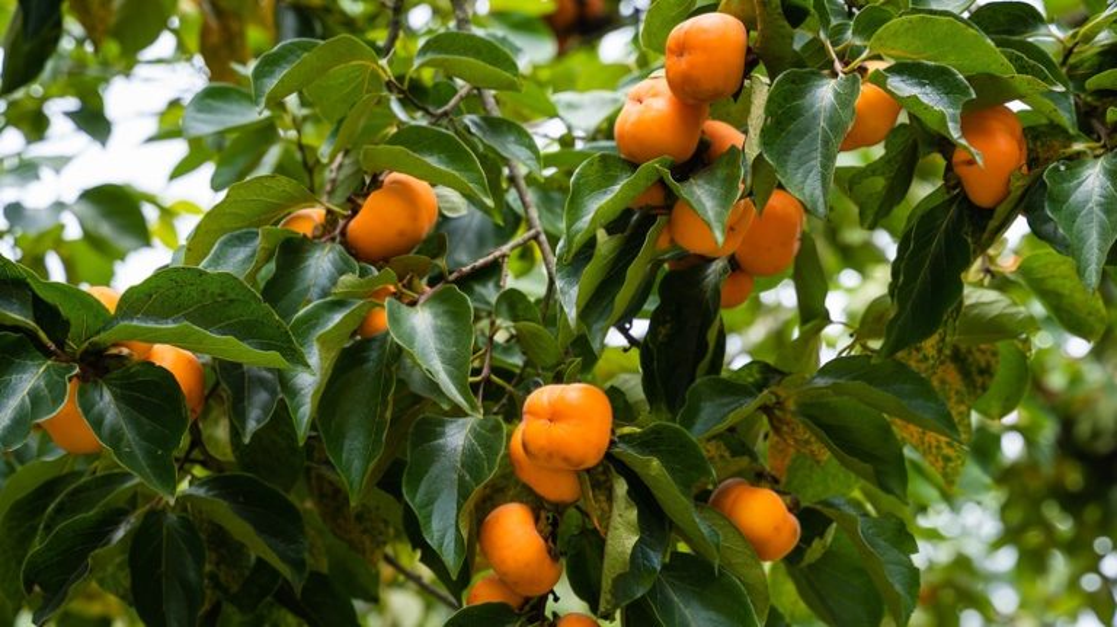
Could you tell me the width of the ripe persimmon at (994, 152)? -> 0.05 metres
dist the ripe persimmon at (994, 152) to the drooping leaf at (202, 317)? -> 0.51 metres
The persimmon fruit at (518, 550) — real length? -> 0.06 metres
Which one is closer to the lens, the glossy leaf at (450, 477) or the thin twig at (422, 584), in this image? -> the glossy leaf
